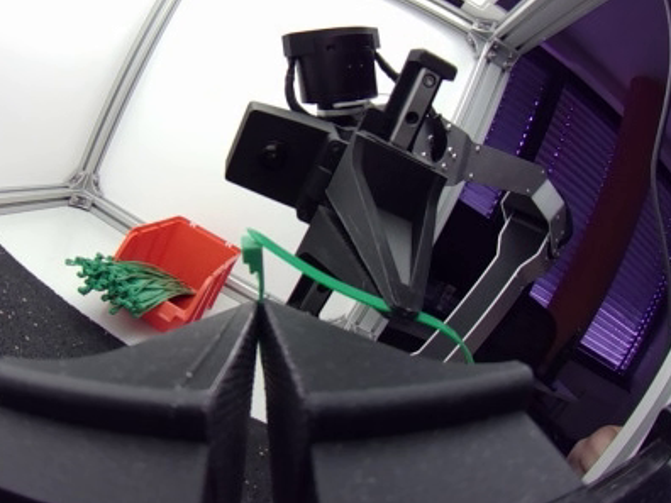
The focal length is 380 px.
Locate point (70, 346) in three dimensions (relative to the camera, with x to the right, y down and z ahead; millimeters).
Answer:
(-305, 124, 368)

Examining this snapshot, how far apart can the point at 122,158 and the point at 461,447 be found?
3.008ft

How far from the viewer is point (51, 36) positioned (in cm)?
45.0

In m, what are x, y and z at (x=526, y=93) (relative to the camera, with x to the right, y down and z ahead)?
(1.458, -1.077, 2.416)

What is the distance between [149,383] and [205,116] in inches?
32.24

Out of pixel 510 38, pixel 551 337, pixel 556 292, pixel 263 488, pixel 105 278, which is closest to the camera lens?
pixel 263 488

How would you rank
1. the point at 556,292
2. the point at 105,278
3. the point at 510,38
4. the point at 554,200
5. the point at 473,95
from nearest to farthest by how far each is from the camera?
the point at 554,200
the point at 105,278
the point at 510,38
the point at 473,95
the point at 556,292

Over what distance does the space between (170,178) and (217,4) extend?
420 millimetres

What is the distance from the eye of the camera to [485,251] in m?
1.835

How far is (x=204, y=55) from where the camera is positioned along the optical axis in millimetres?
727

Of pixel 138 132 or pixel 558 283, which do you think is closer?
pixel 138 132

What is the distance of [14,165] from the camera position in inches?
20.64

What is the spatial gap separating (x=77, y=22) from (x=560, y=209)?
2.680 feet

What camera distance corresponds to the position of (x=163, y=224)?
61.6cm

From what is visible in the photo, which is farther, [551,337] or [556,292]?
[556,292]

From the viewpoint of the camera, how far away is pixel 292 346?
0.223ft

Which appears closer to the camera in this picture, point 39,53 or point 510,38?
point 39,53

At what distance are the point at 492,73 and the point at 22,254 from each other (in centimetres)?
95.9

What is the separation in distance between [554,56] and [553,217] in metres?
2.737

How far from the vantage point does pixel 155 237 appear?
59.2cm

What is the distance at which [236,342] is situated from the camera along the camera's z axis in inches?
2.73

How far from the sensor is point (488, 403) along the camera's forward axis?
4.6cm

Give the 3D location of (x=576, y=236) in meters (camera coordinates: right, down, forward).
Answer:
(1.884, -0.052, 2.552)
